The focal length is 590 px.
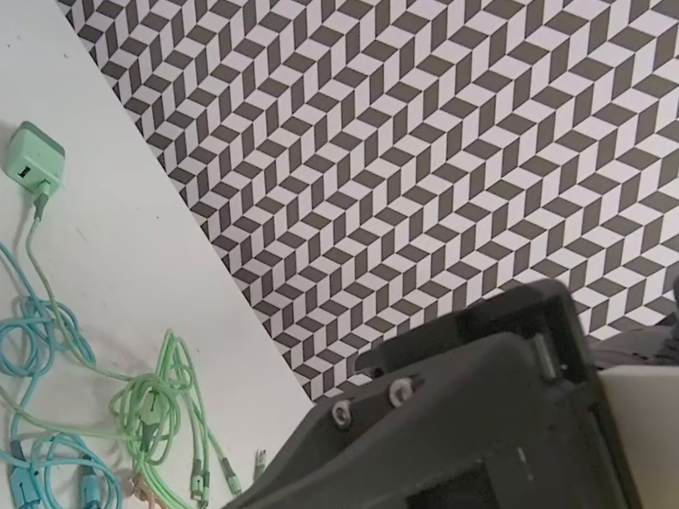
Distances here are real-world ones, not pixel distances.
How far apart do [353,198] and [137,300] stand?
328mm

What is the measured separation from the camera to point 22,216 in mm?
473

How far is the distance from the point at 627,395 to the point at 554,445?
0.075 feet

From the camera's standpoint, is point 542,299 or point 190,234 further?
point 190,234

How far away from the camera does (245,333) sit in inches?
27.44

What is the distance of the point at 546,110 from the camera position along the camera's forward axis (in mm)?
727

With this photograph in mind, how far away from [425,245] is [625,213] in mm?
210

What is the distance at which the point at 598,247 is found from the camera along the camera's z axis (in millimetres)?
737

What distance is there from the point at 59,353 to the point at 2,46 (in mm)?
325

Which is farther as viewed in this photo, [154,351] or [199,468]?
[154,351]

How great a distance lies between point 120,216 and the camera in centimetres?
60.1

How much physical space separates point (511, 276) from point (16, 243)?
55.6 cm

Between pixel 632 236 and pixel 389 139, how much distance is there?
0.935 feet

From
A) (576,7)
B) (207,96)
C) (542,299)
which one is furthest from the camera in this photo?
(207,96)

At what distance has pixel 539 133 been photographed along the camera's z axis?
0.732m

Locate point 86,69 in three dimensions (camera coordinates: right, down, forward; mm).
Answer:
(-297, -195, 712)

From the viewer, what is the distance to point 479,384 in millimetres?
122

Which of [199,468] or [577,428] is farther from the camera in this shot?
[199,468]

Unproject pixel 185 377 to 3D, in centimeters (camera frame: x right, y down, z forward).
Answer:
(-13.9, 10.7, 51.6)

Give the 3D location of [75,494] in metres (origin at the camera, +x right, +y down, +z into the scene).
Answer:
(-0.177, 0.151, 0.353)

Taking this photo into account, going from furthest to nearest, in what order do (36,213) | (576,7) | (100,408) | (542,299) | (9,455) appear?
1. (576,7)
2. (36,213)
3. (100,408)
4. (9,455)
5. (542,299)

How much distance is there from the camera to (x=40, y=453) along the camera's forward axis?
1.135 ft

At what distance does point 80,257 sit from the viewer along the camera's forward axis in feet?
1.669
